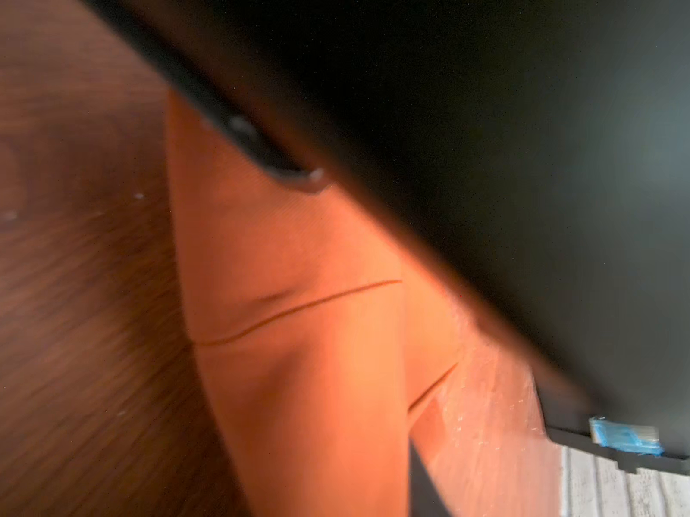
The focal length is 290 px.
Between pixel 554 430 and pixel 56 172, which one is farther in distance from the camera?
pixel 554 430

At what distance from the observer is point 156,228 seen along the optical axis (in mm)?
83

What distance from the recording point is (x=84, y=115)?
74 millimetres

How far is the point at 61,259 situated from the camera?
0.068 meters

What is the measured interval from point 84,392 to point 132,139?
0.198 feet

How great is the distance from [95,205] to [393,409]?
0.293ft

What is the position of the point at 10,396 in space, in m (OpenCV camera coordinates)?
(-0.068, 0.026, 0.061)

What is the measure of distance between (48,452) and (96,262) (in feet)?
0.128

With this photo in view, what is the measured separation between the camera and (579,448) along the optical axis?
50.3 cm

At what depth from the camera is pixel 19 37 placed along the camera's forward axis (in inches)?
2.60

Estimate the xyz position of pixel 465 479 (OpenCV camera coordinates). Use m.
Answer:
(0.106, 0.181, 0.252)

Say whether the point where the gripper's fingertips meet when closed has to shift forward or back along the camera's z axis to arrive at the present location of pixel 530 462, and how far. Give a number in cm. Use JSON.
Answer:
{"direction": "forward", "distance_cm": 39.2}

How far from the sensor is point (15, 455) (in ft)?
0.201

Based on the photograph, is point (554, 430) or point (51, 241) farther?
point (554, 430)

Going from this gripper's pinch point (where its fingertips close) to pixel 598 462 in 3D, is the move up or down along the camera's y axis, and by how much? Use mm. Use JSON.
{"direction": "down", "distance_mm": 324}

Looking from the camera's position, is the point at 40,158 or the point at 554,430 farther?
the point at 554,430

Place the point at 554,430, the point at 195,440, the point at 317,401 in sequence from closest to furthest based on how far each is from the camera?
the point at 317,401, the point at 195,440, the point at 554,430

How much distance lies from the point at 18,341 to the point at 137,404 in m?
0.028

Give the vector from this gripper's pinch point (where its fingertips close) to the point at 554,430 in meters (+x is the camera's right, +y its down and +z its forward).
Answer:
(0.376, 0.241, 0.419)

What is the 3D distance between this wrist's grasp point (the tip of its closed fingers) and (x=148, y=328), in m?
0.067

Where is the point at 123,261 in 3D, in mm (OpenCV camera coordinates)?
(-57, 1, 77)

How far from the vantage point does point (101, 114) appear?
76mm

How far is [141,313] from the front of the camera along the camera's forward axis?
79 millimetres

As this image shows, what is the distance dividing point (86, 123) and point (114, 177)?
0.013m

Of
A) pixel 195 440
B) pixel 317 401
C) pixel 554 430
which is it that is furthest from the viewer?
pixel 554 430

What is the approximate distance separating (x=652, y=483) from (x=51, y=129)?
2.792 ft

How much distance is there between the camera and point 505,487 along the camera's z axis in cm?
35.6
